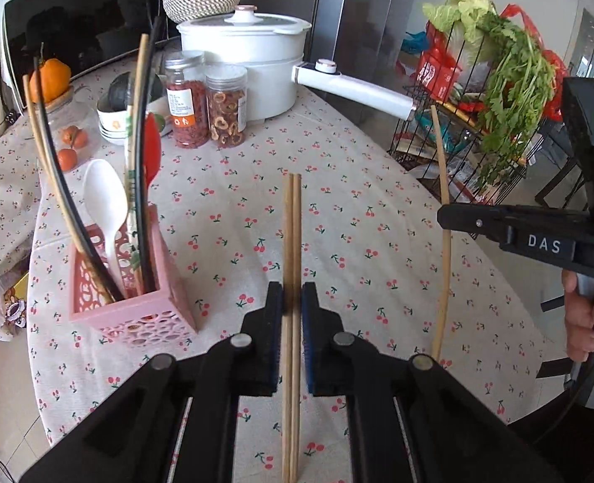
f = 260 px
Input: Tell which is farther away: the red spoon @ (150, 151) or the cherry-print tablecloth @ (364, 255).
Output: the cherry-print tablecloth
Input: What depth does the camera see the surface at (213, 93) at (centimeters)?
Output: 29.3 centimeters
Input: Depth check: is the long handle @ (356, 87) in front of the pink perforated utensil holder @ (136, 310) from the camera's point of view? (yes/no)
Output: no
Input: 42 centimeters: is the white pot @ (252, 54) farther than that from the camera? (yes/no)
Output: no
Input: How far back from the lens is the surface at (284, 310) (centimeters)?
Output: 12.1 centimeters
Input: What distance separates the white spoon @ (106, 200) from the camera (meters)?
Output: 0.140 meters
